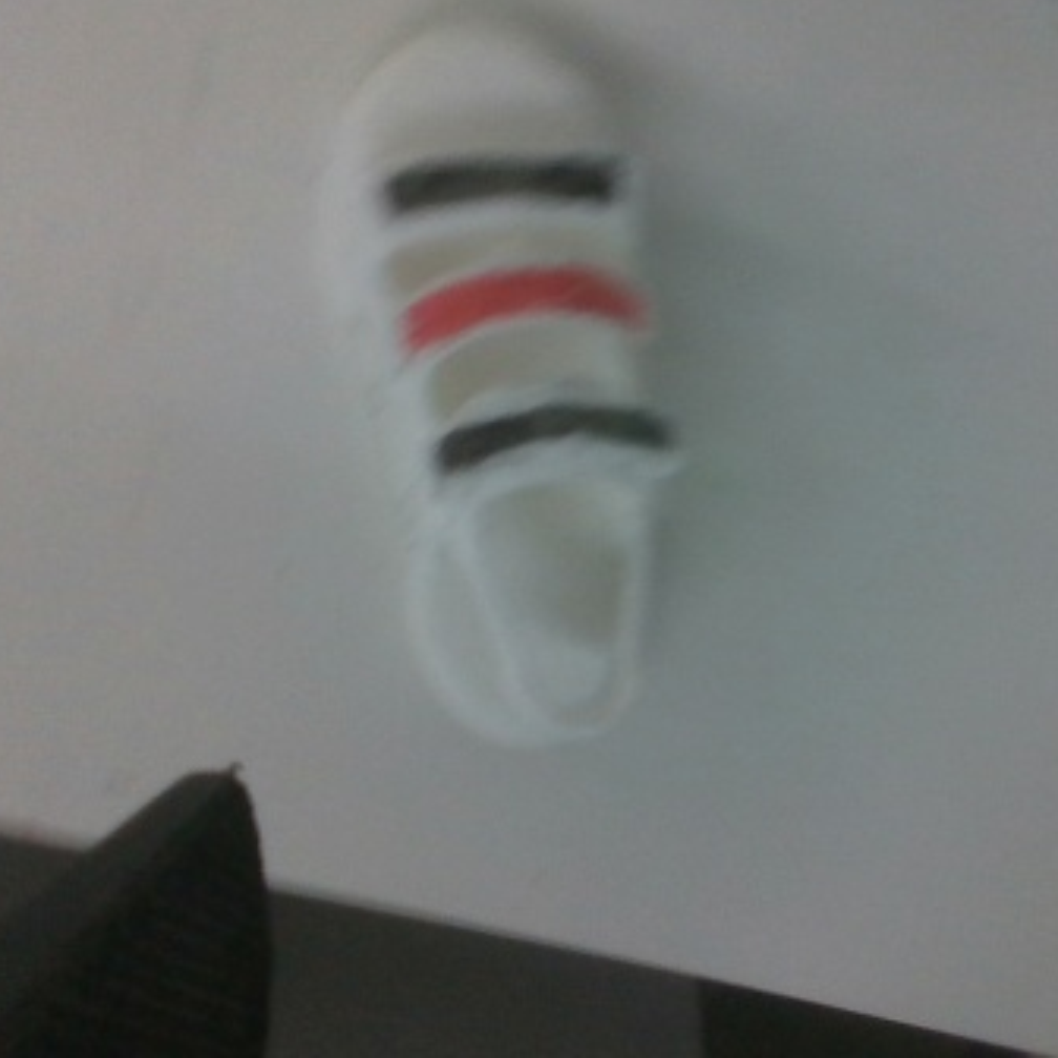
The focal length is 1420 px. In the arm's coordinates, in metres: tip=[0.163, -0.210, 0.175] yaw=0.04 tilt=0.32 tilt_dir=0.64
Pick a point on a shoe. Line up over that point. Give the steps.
Shoe: pixel (511, 382)
Going straight down, the gripper lands at: (499, 536)
Gap right in the image ≈ 0.003 m
Gap up in the image ≈ 0.025 m
Image right, in the arm's axes = (cos(yaw), sin(yaw)) = (cos(0.04), sin(0.04)) = (0.999, 0.040)
Image up, in the arm's axes = (-sin(yaw), cos(yaw)) = (-0.040, 0.999)
Move = gap right × image right + gap up × image up = 0.003 × (0.999, 0.040) + 0.025 × (-0.040, 0.999) = (0.002, 0.025) m
Target = tip + move = (0.163, -0.210) + (0.002, 0.025) = (0.165, -0.185) m
Distance to move = √(0.002² + 0.025²) = 0.025 m
Lined up to begin with (within 0.02 m)? 0.025 ≥ 0.02, so no
